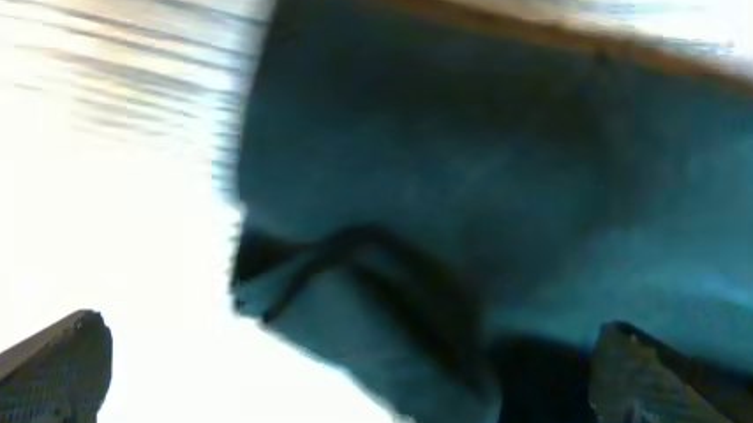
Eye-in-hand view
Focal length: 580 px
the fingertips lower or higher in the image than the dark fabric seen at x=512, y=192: Lower
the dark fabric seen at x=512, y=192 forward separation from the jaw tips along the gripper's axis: 1.8 inches
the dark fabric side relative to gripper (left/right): Right
